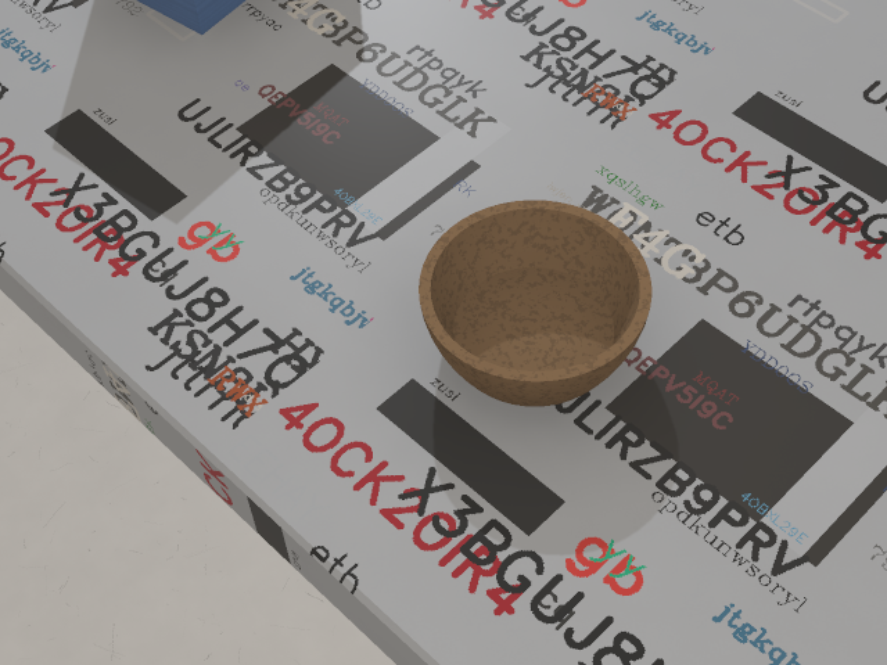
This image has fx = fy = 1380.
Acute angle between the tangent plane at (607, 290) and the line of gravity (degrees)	24
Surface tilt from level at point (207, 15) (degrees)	90
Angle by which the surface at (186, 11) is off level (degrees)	90
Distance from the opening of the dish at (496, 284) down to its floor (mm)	24
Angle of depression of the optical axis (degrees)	53
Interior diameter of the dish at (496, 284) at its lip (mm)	71
